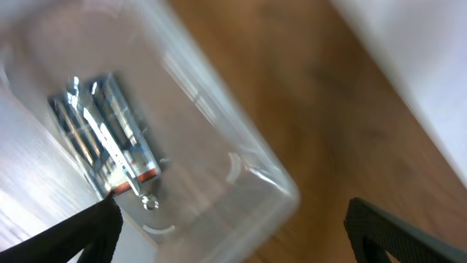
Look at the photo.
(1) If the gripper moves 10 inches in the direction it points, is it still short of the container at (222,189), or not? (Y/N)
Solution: N
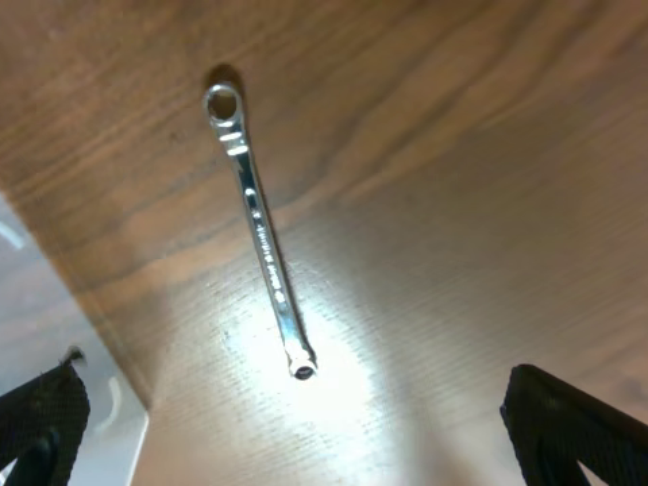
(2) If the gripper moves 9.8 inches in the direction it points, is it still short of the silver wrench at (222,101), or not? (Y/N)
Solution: N
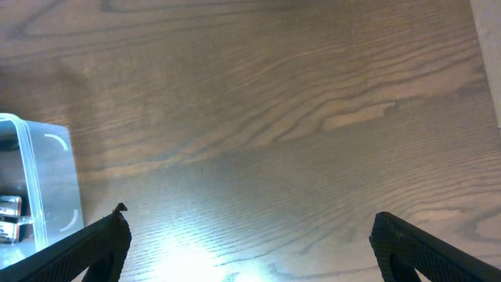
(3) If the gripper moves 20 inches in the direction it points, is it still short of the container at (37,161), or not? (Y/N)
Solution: N
